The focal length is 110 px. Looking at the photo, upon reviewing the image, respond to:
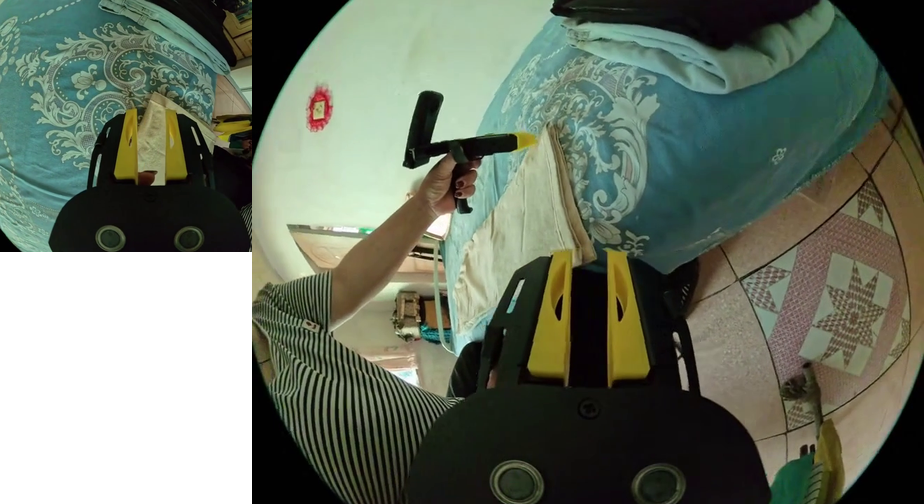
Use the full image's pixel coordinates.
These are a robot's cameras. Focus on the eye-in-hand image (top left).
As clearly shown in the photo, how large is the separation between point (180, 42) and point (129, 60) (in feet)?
0.821

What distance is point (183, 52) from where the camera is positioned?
1.157 ft

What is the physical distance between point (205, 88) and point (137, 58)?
0.339 metres

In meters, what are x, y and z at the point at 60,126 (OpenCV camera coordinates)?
(-0.194, 0.006, 0.299)

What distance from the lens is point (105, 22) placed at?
0.277 m

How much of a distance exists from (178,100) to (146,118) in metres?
0.155

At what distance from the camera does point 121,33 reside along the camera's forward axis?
29.3 cm

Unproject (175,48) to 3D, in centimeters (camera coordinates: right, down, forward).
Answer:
(19.0, -32.4, 34.3)

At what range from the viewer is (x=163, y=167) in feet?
1.172

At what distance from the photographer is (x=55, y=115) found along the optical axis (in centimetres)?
29.1

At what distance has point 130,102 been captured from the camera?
1.088ft

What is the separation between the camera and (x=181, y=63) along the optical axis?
354 mm

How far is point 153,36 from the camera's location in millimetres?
317

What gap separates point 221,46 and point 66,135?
0.707 m

